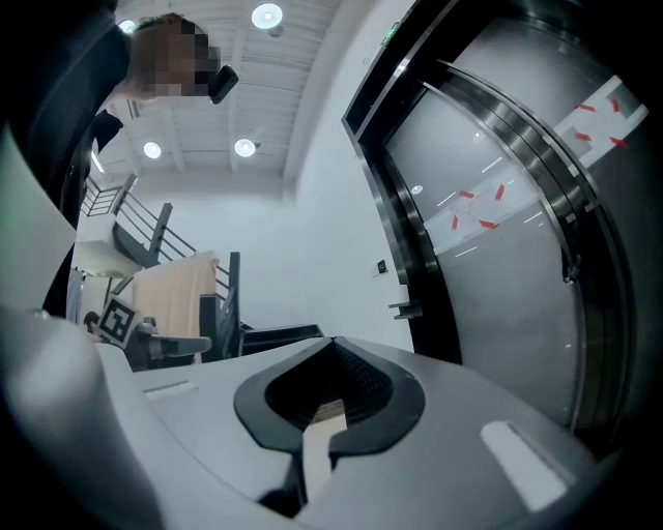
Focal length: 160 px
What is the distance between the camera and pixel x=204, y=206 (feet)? Roughly 11.9 feet from the viewpoint.
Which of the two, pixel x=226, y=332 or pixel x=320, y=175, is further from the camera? Pixel x=320, y=175 lies farther out.
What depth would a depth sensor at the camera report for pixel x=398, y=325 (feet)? I'd say 3.2 feet.
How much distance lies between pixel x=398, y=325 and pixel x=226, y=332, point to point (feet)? Around 5.9 feet.
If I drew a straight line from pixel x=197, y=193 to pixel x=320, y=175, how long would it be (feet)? About 13.7 feet.
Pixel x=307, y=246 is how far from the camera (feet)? 10.0 feet, roughly.
